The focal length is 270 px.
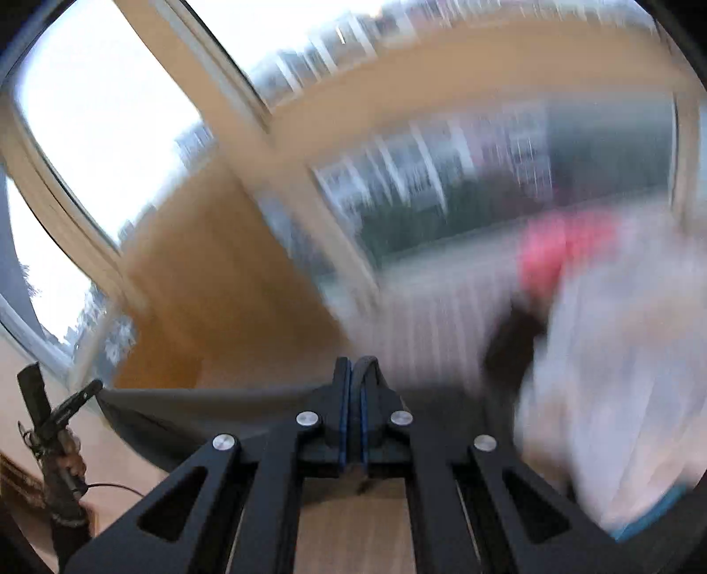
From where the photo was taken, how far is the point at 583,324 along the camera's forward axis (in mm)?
238

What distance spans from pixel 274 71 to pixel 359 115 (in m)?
0.16

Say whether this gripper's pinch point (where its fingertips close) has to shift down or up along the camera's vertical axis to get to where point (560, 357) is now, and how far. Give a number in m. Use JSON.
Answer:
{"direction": "down", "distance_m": 0.043}

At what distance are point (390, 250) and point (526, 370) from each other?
36.1cm

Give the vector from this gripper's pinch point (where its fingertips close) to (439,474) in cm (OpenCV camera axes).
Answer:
(2.0, 0.7, -7.7)

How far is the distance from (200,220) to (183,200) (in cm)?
5.3

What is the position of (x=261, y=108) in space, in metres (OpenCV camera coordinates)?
(-0.146, -0.294, 0.338)

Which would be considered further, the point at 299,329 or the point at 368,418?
the point at 299,329

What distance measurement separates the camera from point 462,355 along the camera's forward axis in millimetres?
463

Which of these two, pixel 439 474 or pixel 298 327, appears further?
pixel 298 327

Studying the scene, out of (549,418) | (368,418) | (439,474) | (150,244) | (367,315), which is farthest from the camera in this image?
(367,315)

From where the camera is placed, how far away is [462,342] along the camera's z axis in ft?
1.57

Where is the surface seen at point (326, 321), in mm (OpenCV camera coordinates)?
(-55, 56, 551)

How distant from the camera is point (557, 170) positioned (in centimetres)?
36.8

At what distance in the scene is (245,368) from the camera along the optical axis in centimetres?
74.6

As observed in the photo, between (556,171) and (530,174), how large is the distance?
60 mm

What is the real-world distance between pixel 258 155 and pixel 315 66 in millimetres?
167

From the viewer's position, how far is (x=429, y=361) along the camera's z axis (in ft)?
1.61

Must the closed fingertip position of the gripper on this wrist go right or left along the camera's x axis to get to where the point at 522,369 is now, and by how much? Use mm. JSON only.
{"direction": "right", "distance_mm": 233}

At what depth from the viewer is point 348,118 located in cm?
32.5

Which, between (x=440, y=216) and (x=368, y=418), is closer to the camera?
(x=368, y=418)

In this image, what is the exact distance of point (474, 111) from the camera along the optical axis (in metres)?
0.29

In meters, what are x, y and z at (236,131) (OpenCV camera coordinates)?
(-0.176, -0.244, 0.325)

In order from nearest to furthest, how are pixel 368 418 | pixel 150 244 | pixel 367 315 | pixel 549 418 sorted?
1. pixel 368 418
2. pixel 549 418
3. pixel 150 244
4. pixel 367 315

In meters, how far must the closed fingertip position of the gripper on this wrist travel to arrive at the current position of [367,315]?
0.52

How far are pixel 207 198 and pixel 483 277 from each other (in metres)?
0.56

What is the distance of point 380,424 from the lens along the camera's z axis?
7.6cm
